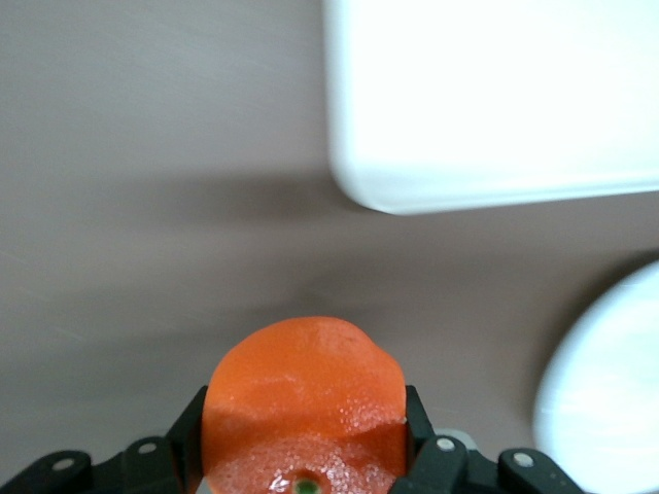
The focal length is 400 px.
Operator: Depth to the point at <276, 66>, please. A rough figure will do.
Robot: Roughly 0.22 m
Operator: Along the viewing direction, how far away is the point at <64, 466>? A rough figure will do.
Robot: Roughly 0.10 m
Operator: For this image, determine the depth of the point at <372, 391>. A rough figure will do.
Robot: Roughly 0.12 m
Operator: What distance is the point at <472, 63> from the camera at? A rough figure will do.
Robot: Roughly 0.25 m
